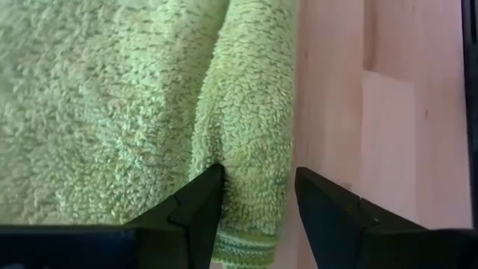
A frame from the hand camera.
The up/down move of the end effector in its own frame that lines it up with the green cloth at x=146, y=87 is 40 mm up.
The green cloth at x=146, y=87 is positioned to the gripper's left.
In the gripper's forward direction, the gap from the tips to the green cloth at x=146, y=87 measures 8 mm.
